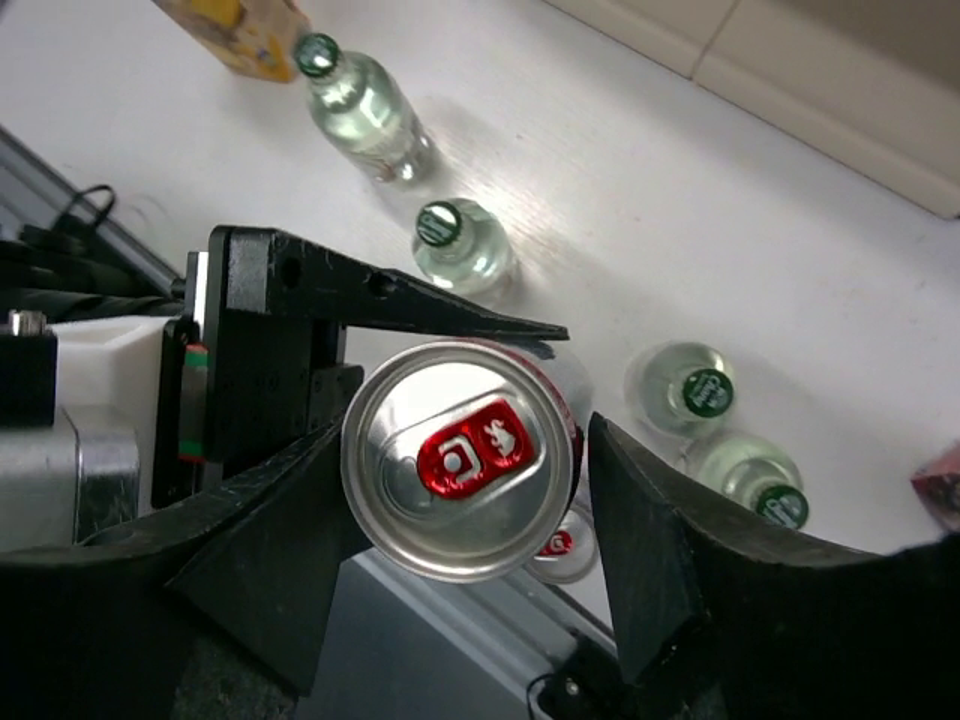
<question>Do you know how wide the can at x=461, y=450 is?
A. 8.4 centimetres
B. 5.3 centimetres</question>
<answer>B.</answer>
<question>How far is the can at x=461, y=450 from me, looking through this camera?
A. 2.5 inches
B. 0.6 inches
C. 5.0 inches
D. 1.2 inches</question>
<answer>C.</answer>
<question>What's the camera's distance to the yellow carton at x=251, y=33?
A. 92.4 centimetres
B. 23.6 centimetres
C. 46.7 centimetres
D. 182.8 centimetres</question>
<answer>C.</answer>
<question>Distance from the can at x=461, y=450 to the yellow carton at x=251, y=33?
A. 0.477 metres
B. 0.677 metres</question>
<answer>A.</answer>
